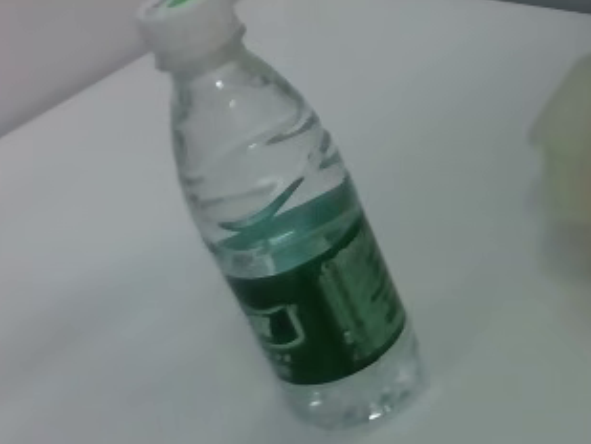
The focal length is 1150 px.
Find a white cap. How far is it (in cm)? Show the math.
Location: (190, 20)
Edge pixels: (145, 42), (228, 1)
Size in the image = √((228 - 145)² + (42 - 1)²) = 93 px
Actual size ≈ 3.0 cm
Distance from the camera = focal length · actual size / size in the image = 1150 · 3.0 / 93 = 37.1 cm
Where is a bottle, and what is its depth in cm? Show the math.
Location: (270, 196)
Edge pixels: (203, 238), (345, 167)
Size in the image = √((345 - 203)² + (238 - 167)²) = 159 px
Actual size ≈ 5.8 cm
Distance from the camera = focal length · actual size / size in the image = 1150 · 5.8 / 159 = 41.9 cm
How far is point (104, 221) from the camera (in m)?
0.713
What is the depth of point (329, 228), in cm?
41.8
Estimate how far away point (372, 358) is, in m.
0.446
